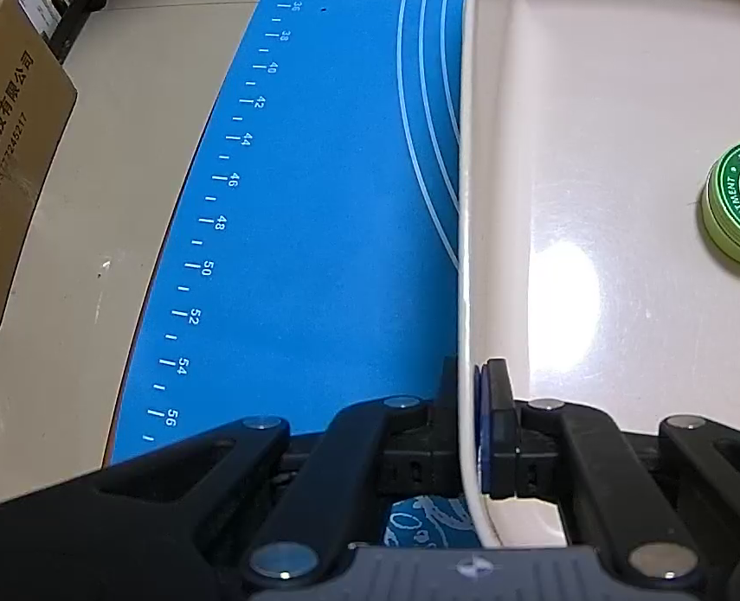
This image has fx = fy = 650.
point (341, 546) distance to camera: 6.6 cm
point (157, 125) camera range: 85.6 cm
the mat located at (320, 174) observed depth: 25.9 cm
